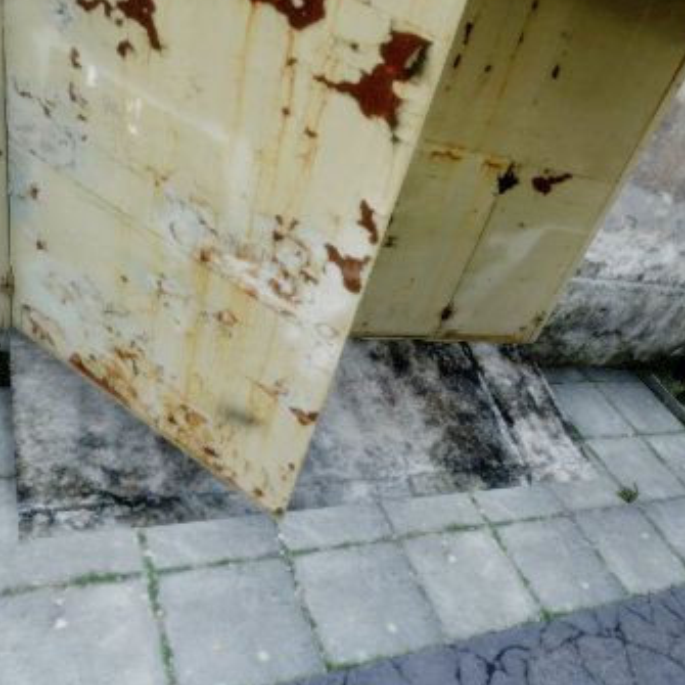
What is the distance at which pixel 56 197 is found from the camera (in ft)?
15.3

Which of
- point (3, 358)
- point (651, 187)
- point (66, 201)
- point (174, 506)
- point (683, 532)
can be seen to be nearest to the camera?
point (66, 201)

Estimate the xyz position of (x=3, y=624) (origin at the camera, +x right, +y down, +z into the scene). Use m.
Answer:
(-2.06, 1.73, 3.89)

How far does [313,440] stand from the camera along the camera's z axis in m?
5.85

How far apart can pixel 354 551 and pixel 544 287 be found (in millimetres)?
3996

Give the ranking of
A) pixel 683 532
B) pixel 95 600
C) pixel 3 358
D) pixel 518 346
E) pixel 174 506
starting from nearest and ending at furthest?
pixel 95 600, pixel 174 506, pixel 3 358, pixel 683 532, pixel 518 346

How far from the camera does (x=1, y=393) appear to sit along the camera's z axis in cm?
546

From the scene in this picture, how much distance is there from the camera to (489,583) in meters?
5.20

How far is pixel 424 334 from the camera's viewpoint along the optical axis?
728cm

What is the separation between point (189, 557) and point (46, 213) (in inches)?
102

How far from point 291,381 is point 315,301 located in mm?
583

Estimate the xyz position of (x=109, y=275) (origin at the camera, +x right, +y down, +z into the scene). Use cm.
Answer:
(-158, -42, 466)

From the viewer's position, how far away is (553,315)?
7910mm

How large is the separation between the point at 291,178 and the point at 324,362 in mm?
1026

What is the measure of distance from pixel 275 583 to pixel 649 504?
4354mm

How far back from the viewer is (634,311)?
27.7ft

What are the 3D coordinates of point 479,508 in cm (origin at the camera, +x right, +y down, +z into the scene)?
(129, 158, 593)

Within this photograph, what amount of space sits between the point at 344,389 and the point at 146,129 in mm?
3134

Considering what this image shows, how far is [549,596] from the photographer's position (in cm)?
527

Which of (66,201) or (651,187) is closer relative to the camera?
(66,201)

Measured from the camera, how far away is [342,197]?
345 centimetres

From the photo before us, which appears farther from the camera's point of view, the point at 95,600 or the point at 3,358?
the point at 3,358

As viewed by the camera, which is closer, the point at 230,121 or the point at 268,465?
the point at 230,121
